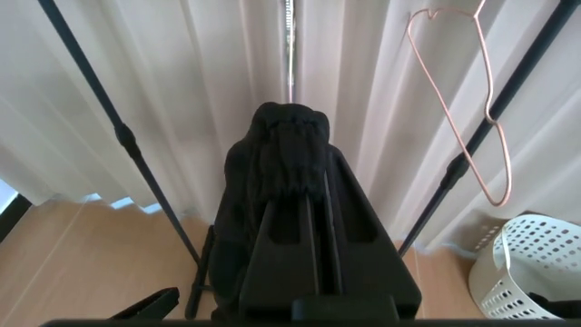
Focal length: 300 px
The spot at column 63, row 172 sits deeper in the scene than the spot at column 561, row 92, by 0.68 m.
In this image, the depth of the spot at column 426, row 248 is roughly 1.29 m.
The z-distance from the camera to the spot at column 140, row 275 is 1.28 m.
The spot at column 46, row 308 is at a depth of 1.20 m.
